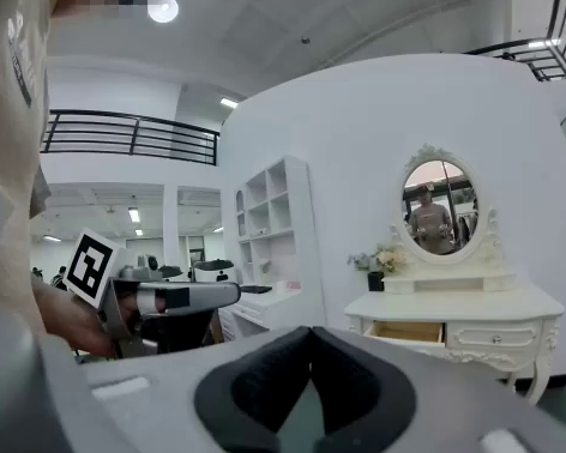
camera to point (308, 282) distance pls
1461 mm

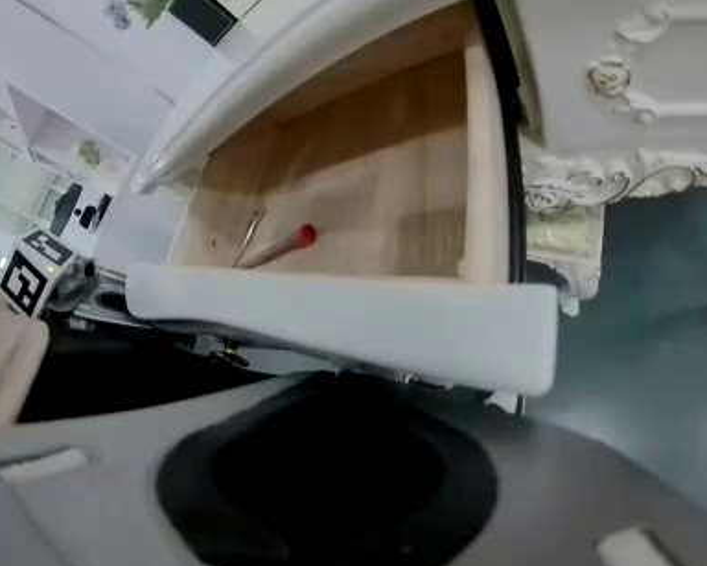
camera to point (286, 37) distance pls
110 mm

